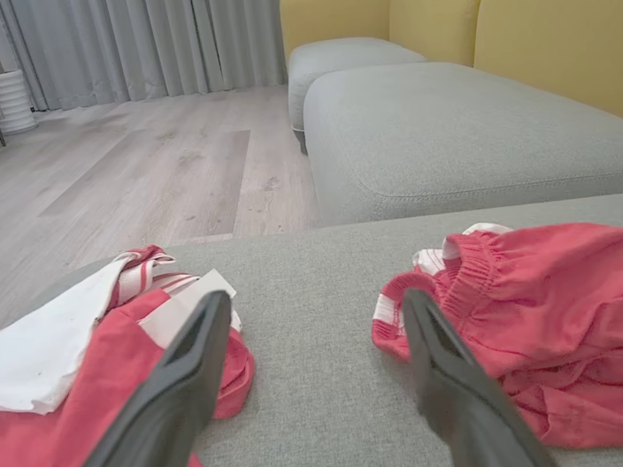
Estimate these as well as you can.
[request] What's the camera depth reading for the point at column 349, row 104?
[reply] 1.03 m
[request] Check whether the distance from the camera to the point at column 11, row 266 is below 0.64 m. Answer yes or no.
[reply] no
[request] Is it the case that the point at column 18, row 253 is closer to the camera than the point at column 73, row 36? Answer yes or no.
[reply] yes
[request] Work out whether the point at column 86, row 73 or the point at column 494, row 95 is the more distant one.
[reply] the point at column 86, row 73
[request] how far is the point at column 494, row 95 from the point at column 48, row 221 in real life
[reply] 1.46 m
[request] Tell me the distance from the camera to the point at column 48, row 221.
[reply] 1.52 m
